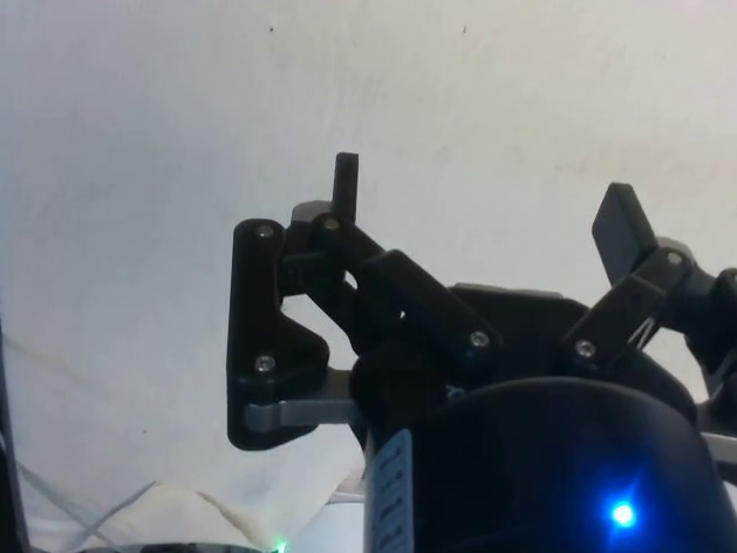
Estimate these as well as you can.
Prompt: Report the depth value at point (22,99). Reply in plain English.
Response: Point (22,99) has a depth from the camera of 46.9 centimeters.

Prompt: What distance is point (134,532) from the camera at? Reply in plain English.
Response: Point (134,532) has a depth from the camera of 76.2 centimeters.

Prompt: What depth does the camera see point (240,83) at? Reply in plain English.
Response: From the lens, point (240,83) is about 46.4 centimeters away.

